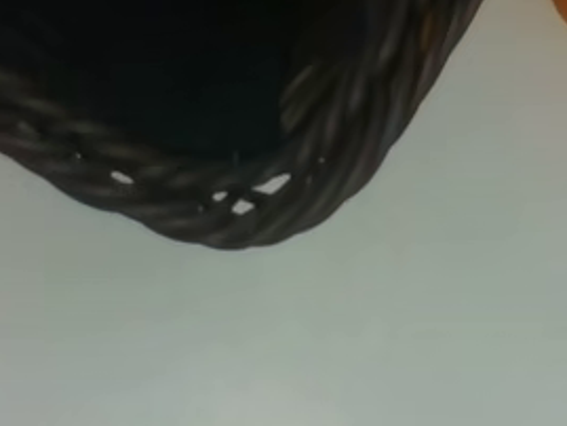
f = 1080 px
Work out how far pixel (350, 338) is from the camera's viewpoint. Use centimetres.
~27.9 centimetres
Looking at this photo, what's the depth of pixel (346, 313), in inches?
~11.0 inches
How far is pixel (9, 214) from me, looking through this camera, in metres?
~0.288 metres
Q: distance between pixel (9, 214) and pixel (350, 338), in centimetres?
~9.6 centimetres
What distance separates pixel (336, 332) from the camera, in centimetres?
~28.0 centimetres
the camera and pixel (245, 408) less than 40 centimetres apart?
yes
